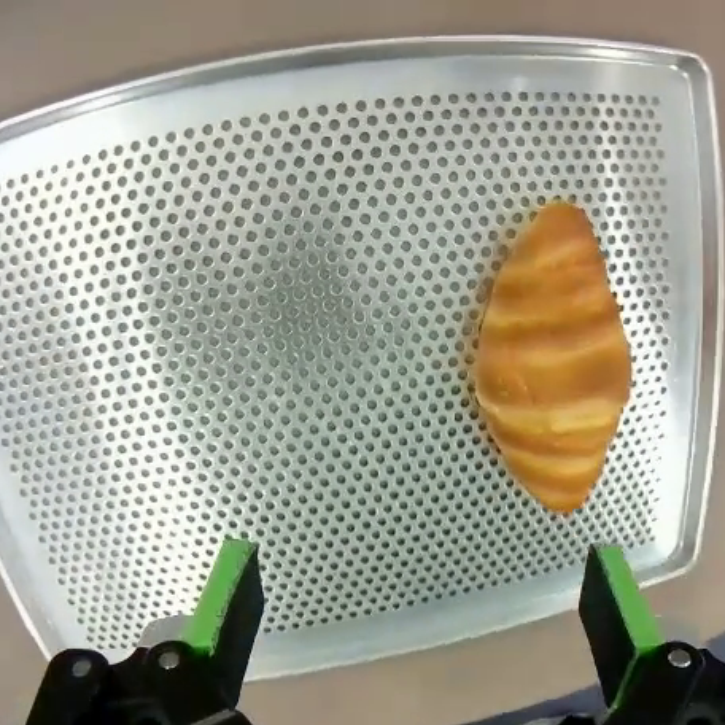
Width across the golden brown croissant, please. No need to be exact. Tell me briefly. That'd be about 7 cm.
